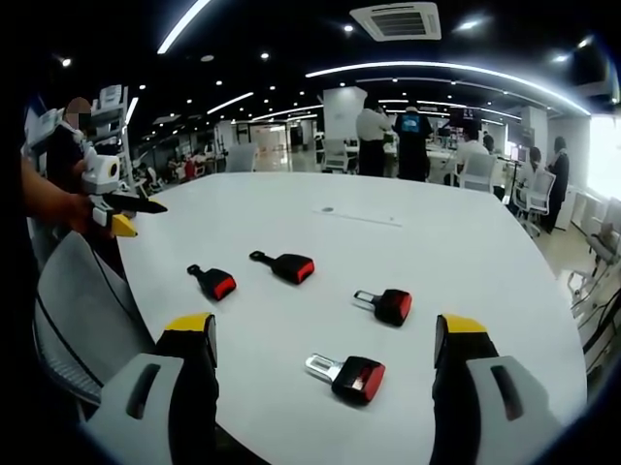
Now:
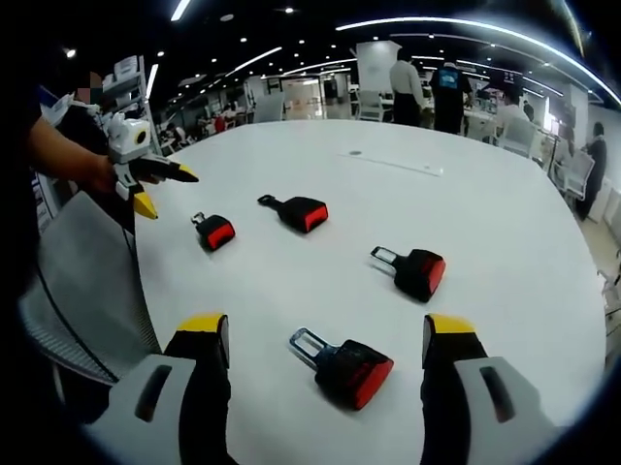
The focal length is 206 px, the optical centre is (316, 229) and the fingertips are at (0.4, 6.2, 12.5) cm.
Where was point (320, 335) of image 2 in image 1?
[328, 356]
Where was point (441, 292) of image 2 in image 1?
[410, 317]
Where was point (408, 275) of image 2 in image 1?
[384, 309]
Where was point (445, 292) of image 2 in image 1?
[414, 317]
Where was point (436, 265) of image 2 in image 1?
[404, 299]
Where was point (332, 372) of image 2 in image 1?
[342, 380]
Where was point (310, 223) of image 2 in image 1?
[301, 276]
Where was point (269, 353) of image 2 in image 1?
[289, 375]
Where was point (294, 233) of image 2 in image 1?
[287, 284]
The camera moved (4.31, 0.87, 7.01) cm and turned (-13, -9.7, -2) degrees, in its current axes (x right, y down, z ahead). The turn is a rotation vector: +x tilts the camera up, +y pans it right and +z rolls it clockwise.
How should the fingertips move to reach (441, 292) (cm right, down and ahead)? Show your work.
Same point in image 1: (410, 317)
Lens distortion: too large to triangulate
Depth ≈ 19.3 cm
Right of the camera ≈ 14.0 cm
Down from the camera ≈ 7.1 cm
Offset = (right, down, depth) - fingertips = (14.0, 7.1, 19.3) - (0.4, 6.2, 12.5) = (13.6, 0.9, 6.8) cm
Between the fingers? no
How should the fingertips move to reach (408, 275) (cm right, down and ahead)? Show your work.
Same point in image 1: (384, 309)
Lens distortion: too large to triangulate
Depth ≈ 19.2 cm
Right of the camera ≈ 9.3 cm
Down from the camera ≈ 4.8 cm
Offset = (right, down, depth) - fingertips = (9.3, 4.8, 19.2) - (0.4, 6.2, 12.5) = (8.9, -1.4, 6.7) cm
Between the fingers? no
